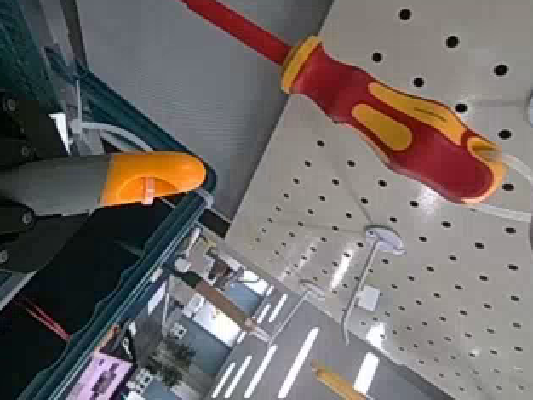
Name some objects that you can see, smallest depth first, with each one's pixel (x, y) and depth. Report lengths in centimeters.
1. white metal hook: [382, 239]; 33.5 cm
2. white metal hook: [309, 288]; 48.7 cm

